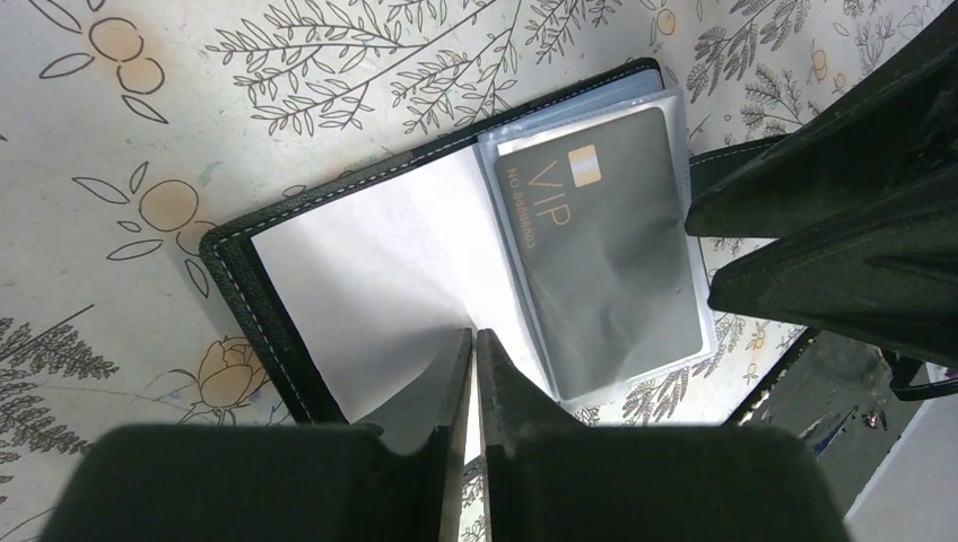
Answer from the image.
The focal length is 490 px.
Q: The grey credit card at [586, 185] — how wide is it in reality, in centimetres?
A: 5.5
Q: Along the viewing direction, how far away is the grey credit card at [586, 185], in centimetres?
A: 14.7
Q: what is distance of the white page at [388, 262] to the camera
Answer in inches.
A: 5.4
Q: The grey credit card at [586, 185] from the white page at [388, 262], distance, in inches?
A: 2.5
